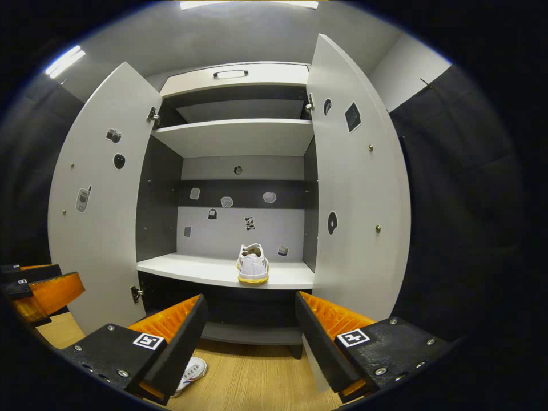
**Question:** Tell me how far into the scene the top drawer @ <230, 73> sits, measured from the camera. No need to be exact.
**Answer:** 19 in

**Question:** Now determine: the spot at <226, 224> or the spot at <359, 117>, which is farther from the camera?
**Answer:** the spot at <226, 224>

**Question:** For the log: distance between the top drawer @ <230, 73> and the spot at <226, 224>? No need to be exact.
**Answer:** 27 in

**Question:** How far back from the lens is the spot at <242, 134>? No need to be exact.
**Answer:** 22 in

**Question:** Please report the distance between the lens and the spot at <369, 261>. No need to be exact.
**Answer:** 7 in

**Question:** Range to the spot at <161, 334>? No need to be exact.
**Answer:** 3 in

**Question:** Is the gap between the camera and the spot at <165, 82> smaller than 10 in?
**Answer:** no

